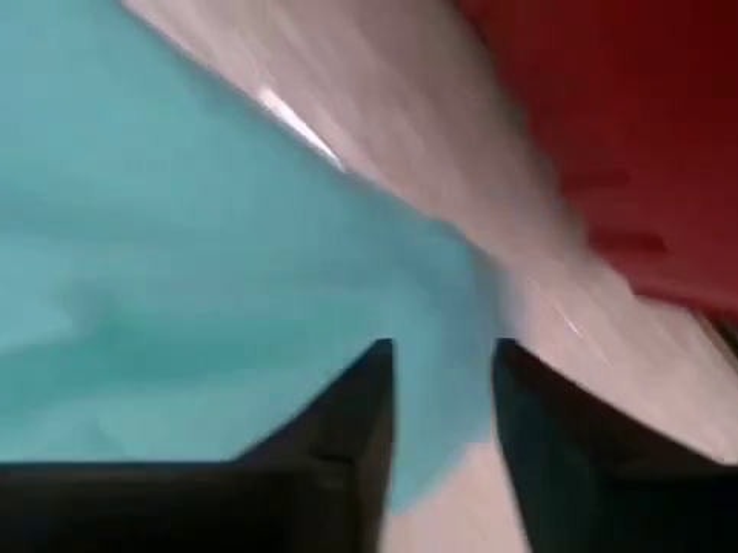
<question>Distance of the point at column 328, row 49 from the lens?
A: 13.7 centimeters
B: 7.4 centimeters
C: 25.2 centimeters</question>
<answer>C</answer>
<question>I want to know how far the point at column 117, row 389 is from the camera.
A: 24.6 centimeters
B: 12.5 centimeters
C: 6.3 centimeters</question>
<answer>A</answer>
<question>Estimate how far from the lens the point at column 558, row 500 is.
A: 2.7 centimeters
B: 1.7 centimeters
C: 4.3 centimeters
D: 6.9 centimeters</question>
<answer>D</answer>
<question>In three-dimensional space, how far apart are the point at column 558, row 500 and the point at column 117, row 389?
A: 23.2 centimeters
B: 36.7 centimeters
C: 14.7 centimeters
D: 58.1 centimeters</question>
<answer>A</answer>
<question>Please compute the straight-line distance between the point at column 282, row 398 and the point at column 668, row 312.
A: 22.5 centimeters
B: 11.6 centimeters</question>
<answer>A</answer>
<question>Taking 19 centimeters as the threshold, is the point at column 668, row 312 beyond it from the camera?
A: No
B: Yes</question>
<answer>B</answer>
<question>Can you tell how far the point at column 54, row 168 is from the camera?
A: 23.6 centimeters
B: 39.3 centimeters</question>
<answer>A</answer>
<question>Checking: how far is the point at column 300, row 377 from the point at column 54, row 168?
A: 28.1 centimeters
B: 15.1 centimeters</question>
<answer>B</answer>
